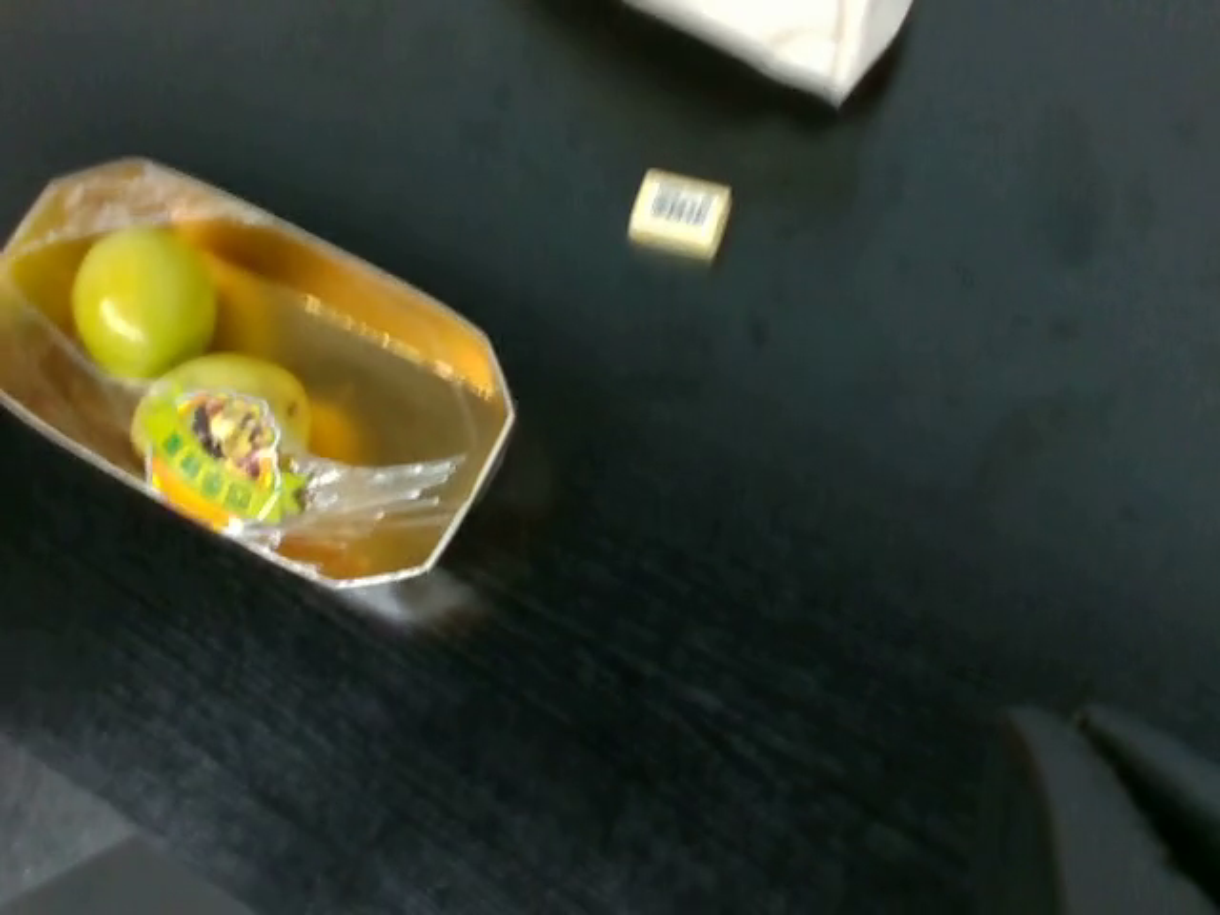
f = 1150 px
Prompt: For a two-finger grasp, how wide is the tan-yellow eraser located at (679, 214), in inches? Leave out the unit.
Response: 1.4

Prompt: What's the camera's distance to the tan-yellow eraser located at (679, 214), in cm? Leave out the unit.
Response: 43.8

